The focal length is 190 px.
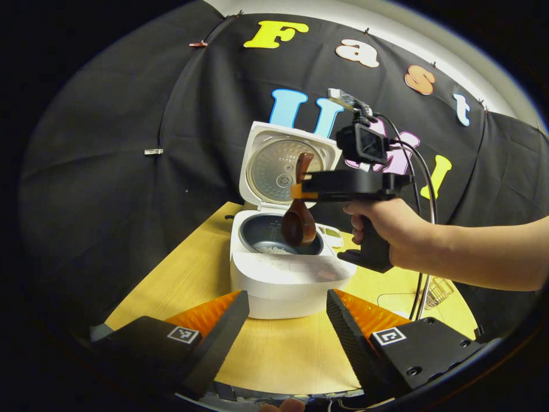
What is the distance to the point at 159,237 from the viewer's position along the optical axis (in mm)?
890

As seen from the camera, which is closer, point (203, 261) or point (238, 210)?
point (203, 261)

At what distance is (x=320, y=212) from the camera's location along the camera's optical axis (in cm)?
88.0

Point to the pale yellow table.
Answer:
(285,349)

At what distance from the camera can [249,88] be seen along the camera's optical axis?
2.173ft

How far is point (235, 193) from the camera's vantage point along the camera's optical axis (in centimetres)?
86.7

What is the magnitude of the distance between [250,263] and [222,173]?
2.180ft

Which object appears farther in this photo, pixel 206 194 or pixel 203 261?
pixel 206 194

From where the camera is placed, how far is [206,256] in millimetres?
481

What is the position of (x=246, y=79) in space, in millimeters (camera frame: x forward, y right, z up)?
(640, -140, 656)

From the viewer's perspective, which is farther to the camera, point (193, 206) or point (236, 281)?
point (193, 206)

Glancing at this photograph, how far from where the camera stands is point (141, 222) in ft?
2.476

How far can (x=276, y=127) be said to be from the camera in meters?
0.378

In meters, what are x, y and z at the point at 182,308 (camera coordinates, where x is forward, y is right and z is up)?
(0.297, -0.201, -0.244)

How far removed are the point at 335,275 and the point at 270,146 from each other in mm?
340

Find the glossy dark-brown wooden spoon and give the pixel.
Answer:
(299, 223)

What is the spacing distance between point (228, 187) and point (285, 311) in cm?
69.3

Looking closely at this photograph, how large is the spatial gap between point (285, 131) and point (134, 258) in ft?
3.275

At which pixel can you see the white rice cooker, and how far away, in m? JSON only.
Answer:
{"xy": [285, 280], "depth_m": 0.249}

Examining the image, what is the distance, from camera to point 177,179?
0.833 m
